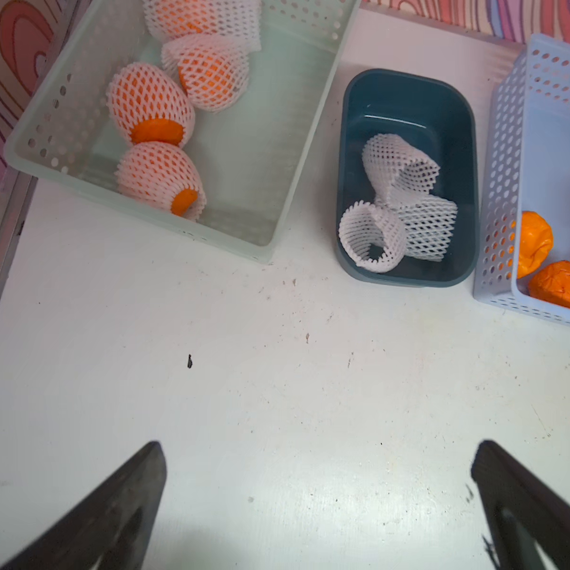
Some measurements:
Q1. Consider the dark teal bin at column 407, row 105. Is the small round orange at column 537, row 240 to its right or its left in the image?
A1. Right

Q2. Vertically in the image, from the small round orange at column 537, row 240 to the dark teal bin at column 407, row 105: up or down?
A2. Up

